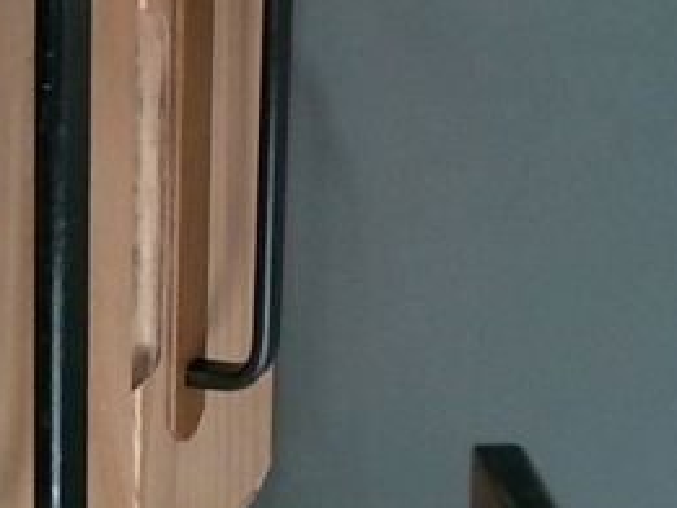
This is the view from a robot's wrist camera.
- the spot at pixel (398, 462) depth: 500 mm
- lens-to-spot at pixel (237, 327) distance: 409 mm
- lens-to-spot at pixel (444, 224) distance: 467 mm
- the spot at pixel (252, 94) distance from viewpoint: 394 mm
